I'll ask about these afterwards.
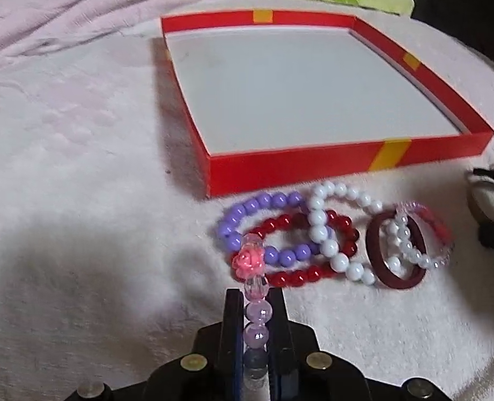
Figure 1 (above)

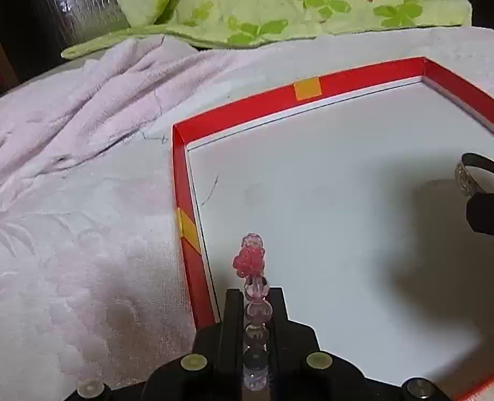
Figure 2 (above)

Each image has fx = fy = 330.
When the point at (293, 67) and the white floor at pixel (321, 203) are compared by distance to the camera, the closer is the white floor at pixel (321, 203).
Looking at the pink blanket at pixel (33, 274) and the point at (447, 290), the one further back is the pink blanket at pixel (33, 274).
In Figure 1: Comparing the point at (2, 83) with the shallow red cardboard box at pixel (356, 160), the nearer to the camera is the shallow red cardboard box at pixel (356, 160).
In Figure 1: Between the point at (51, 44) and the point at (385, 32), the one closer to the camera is the point at (51, 44).
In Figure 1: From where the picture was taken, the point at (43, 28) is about 14.7 inches away.
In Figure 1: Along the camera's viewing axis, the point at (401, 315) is 6.1 inches out.
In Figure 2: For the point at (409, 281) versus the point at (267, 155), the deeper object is the point at (267, 155).
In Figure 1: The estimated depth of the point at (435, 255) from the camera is 7.0 inches.
